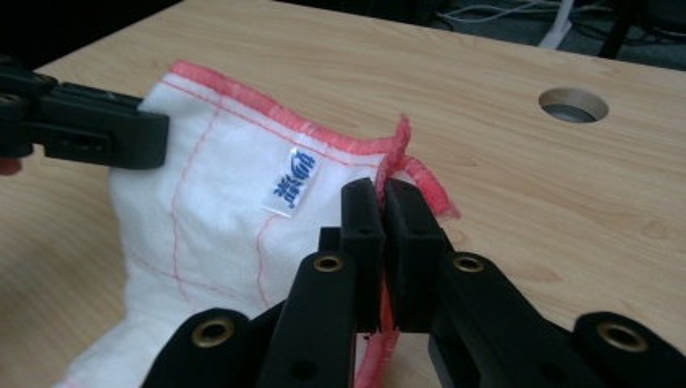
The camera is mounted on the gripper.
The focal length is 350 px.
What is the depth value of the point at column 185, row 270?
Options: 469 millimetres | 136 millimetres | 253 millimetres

136 millimetres

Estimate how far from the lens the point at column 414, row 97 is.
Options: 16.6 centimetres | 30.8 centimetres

30.8 centimetres

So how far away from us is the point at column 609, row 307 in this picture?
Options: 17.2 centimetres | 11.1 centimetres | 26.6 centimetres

17.2 centimetres

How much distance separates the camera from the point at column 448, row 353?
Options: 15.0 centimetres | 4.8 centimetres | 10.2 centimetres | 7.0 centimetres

7.0 centimetres

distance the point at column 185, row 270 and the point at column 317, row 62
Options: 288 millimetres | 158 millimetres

288 millimetres

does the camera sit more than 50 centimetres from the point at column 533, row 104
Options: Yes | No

No

